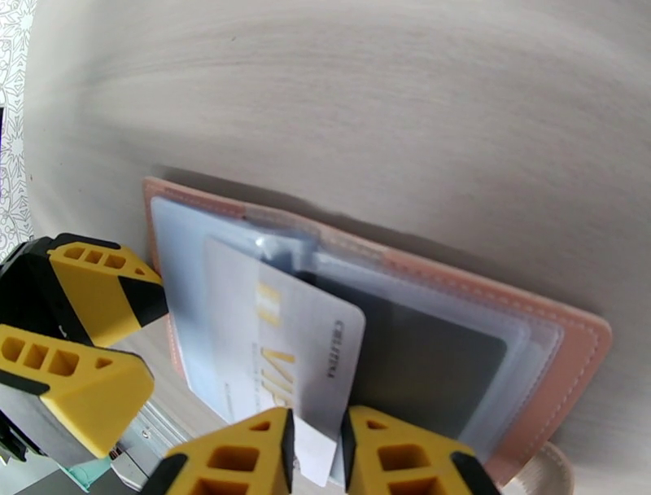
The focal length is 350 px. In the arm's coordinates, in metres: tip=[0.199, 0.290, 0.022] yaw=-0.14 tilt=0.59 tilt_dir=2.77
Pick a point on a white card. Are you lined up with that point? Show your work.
White card: at (286, 339)
Spot straight below the gripper: (331, 422)
Error right in the image: about -0.014 m
Error up in the image: about 0.025 m
Image right, in the arm's axes = (cos(yaw), sin(yaw)) = (cos(-0.14), sin(-0.14)) = (0.990, -0.140)
Image up, in the arm's axes = (-sin(yaw), cos(yaw)) = (0.140, 0.990)
Move = error right * image right + error up * image up = -0.014 * (0.990, -0.140) + 0.025 * (0.140, 0.990) = (-0.010, 0.027) m
Target = tip + move = (0.199, 0.290) + (-0.010, 0.027) = (0.189, 0.317) m
Length of the move = sqrt((-0.010)^2 + 0.027^2) = 0.029 m
Lined up (within 0.02 m)? 0.029 >= 0.02, so no
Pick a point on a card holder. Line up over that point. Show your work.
Card holder: at (565, 339)
Spot straight below the gripper: (331, 422)
Error right in the image: about 0.053 m
Error up in the image: about 0.039 m
Image right, in the arm's axes = (cos(yaw), sin(yaw)) = (cos(-0.14), sin(-0.14)) = (0.990, -0.140)
Image up, in the arm's axes = (-sin(yaw), cos(yaw)) = (0.140, 0.990)
Move = error right * image right + error up * image up = 0.053 * (0.990, -0.140) + 0.039 * (0.140, 0.990) = (0.058, 0.031) m
Target = tip + move = (0.199, 0.290) + (0.058, 0.031) = (0.257, 0.321) m
Length of the move = sqrt(0.058^2 + 0.031^2) = 0.066 m
Lined up before moving (within 0.02 m)? 0.066 >= 0.02, so no
